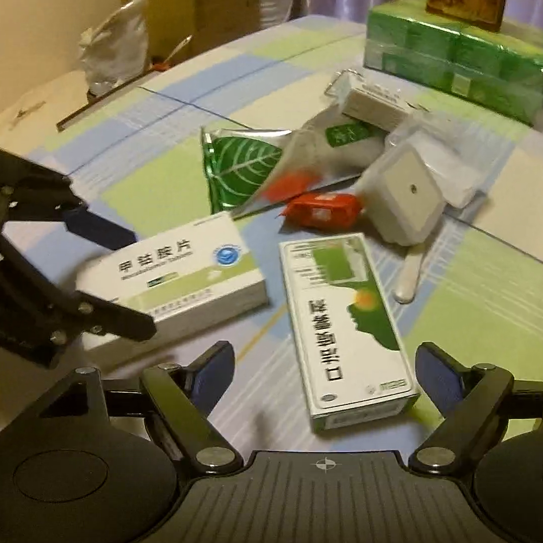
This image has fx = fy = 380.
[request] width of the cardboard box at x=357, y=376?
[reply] 5.3 cm
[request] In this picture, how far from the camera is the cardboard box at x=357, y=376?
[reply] 17.8 cm
